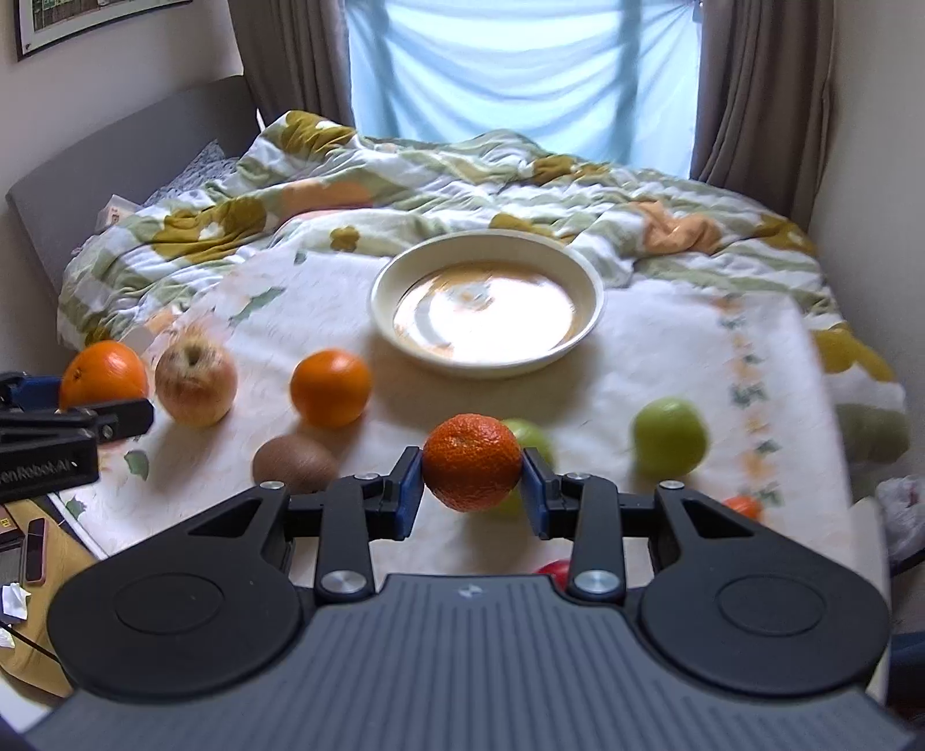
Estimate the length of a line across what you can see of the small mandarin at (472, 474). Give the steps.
Actual span ≈ 3.2 cm
Edge pixels: (472, 413), (472, 512)
Span in pixels = 512 - 413 = 99 px
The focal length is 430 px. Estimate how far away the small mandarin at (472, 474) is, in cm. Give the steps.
Depth = focal length * actual span / span in pixels = 430 * 3.2 / 99 = 13.9 cm
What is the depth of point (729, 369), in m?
0.316
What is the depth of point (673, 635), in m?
0.042
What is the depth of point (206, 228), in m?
0.922
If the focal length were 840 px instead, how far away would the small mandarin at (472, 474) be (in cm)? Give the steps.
Depth = focal length * actual span / span in pixels = 840 * 3.2 / 99 = 27.2 cm
